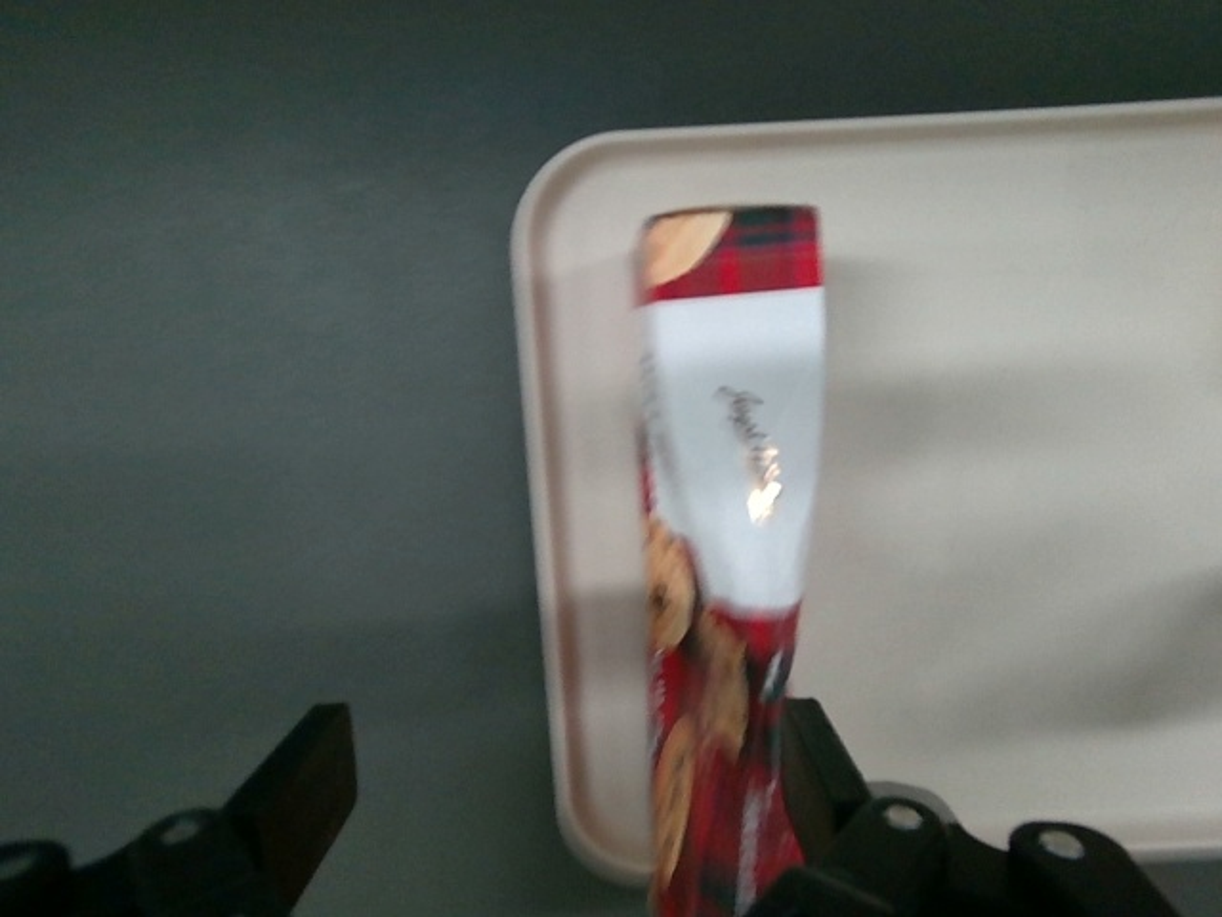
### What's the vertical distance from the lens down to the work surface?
It's 26.6 cm up.

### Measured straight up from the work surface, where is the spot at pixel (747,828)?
Its height is 9.1 cm.

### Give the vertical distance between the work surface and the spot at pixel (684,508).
Its height is 8.1 cm.

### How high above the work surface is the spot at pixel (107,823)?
It's 0.0 cm up.

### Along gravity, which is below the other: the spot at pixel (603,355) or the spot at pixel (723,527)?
It's the spot at pixel (603,355).

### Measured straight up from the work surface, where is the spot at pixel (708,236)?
It's 8.3 cm up.

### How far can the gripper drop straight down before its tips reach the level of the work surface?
The tips are 11.3 cm up.

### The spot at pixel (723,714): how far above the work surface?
It's 8.5 cm up.

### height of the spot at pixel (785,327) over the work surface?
Its height is 8.6 cm.

